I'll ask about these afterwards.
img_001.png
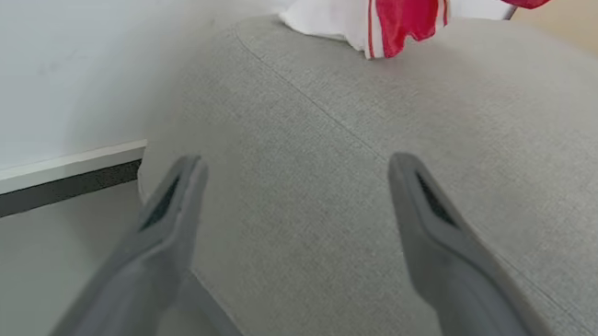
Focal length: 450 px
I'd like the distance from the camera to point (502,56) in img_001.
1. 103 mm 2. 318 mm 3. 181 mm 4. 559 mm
4
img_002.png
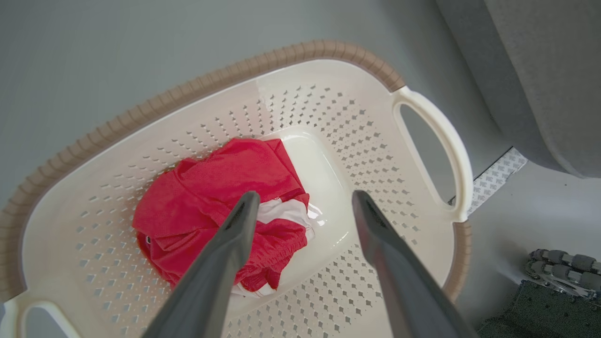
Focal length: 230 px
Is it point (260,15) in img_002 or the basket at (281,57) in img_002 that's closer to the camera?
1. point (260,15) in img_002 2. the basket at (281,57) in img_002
2
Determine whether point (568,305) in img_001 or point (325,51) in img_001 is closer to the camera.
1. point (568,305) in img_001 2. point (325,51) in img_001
1
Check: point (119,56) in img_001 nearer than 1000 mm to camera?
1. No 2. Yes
2
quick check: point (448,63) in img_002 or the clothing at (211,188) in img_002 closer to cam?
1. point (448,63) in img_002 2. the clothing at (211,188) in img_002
2
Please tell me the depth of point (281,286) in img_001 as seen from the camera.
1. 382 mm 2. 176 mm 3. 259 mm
1
